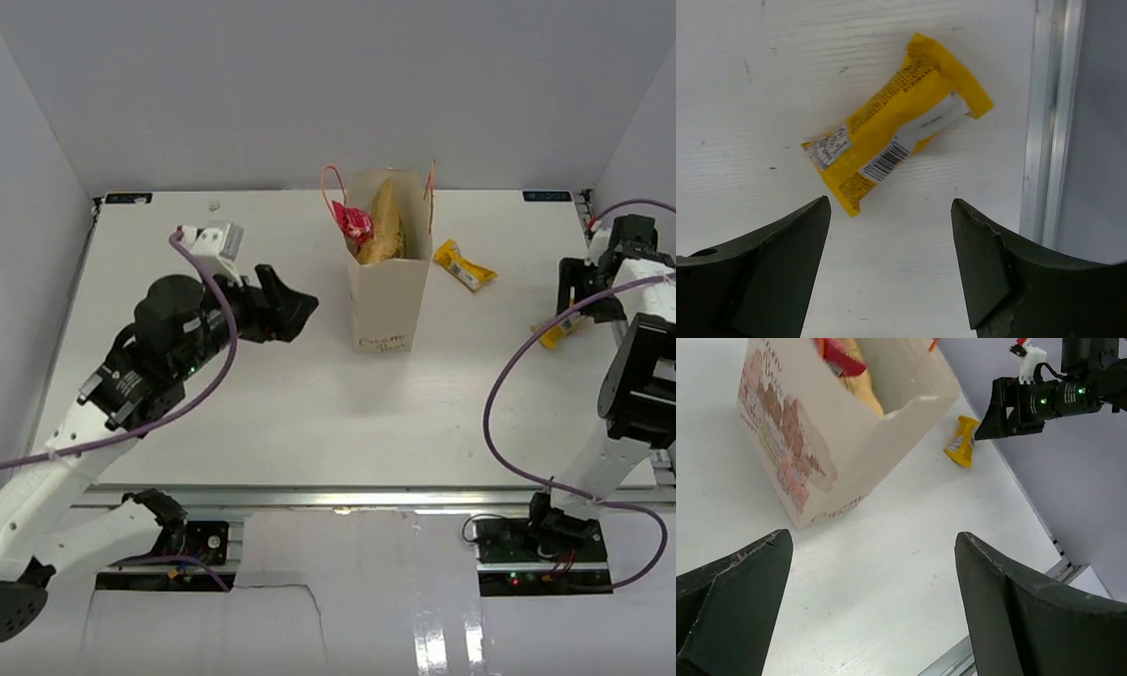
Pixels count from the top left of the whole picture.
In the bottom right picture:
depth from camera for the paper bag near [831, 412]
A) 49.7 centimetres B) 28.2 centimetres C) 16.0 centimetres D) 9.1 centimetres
B) 28.2 centimetres
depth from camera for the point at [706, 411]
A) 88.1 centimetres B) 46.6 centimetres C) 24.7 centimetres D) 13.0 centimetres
B) 46.6 centimetres
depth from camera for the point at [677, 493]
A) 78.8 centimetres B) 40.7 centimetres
B) 40.7 centimetres
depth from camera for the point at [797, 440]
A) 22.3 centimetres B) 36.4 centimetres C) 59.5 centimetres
B) 36.4 centimetres
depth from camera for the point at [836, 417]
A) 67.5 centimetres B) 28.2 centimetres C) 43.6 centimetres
B) 28.2 centimetres
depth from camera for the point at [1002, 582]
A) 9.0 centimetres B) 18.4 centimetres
A) 9.0 centimetres
